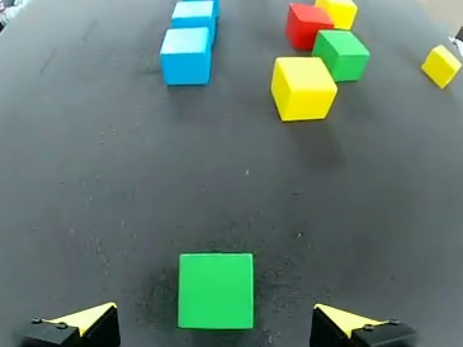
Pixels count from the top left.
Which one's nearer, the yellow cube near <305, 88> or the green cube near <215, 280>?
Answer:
green cube
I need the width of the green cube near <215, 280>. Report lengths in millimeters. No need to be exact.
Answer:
30
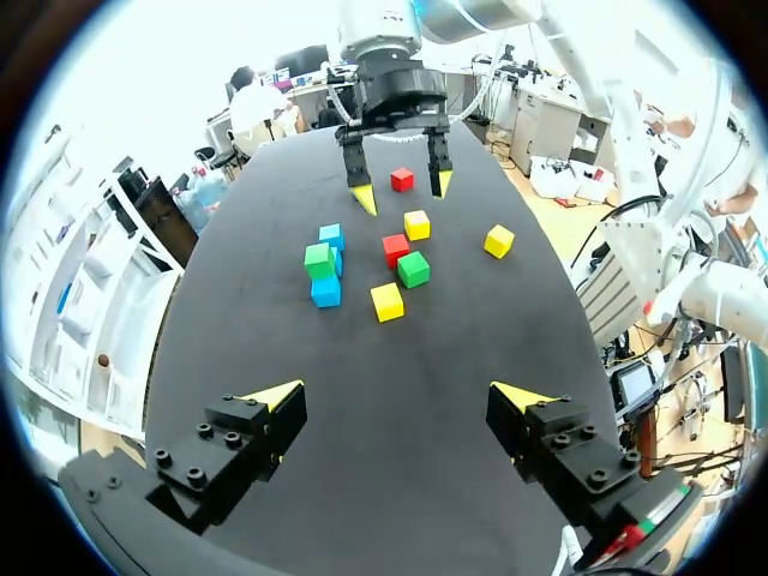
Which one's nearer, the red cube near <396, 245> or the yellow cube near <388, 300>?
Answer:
yellow cube
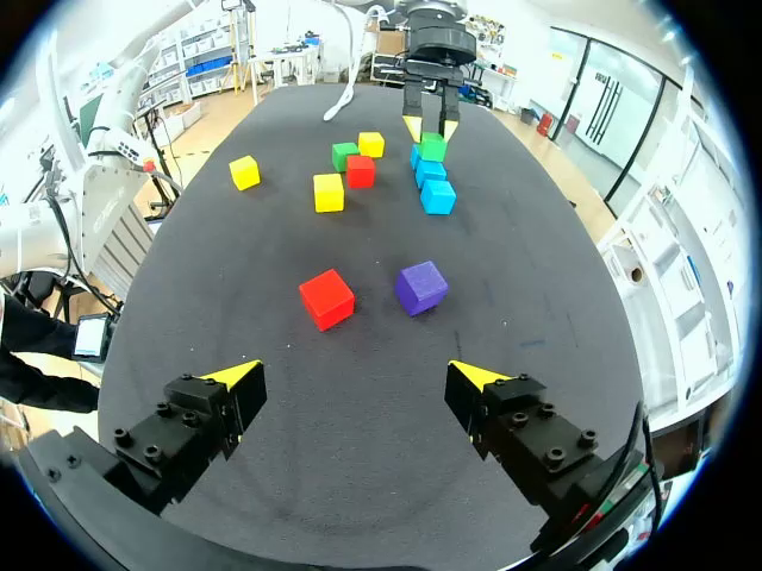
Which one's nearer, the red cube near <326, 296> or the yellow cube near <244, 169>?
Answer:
red cube
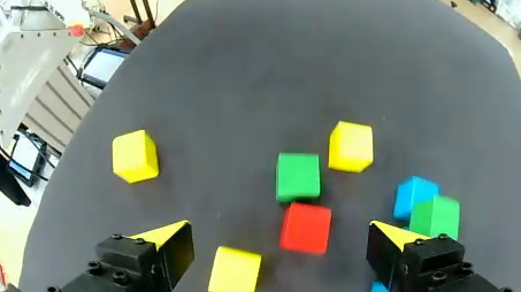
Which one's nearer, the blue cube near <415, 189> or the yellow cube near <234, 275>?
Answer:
yellow cube
